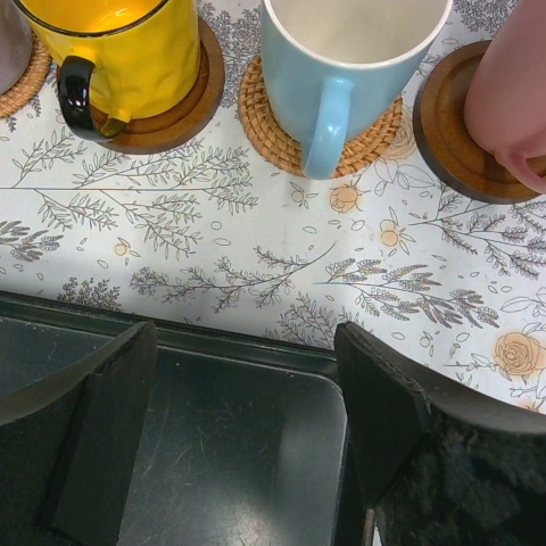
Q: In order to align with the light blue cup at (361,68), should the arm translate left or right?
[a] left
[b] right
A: b
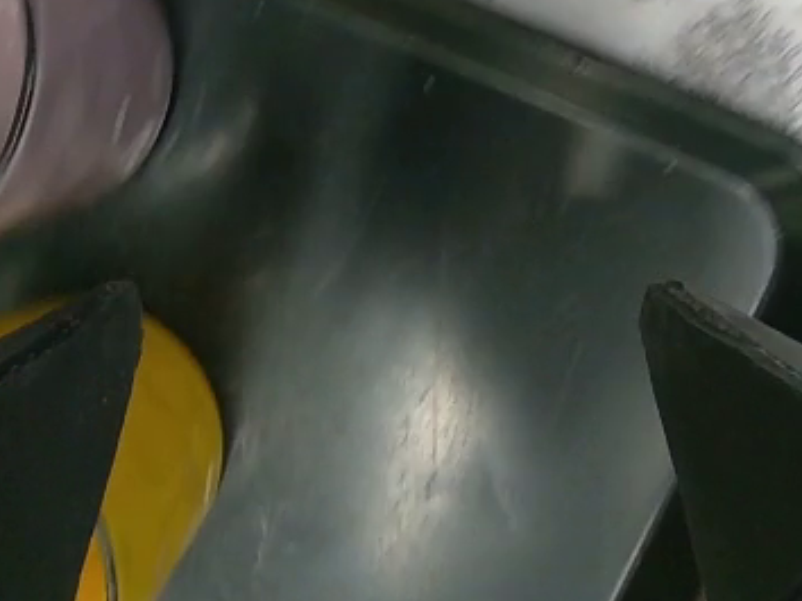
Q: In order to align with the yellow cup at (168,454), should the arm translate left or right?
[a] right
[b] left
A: b
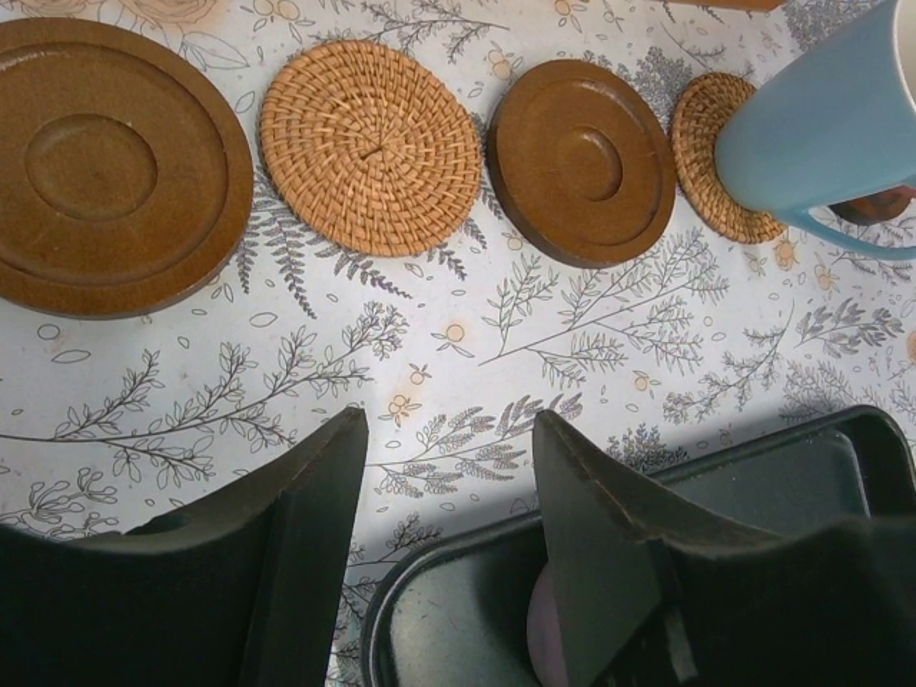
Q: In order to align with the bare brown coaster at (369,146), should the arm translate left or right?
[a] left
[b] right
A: a
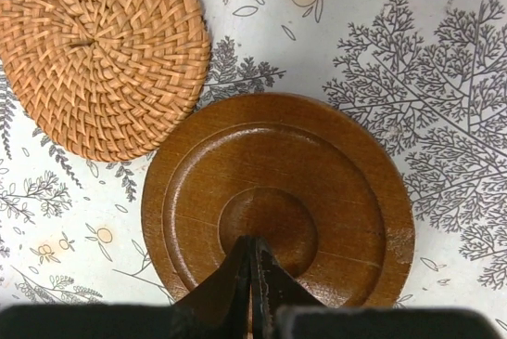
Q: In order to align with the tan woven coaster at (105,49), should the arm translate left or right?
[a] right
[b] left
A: b
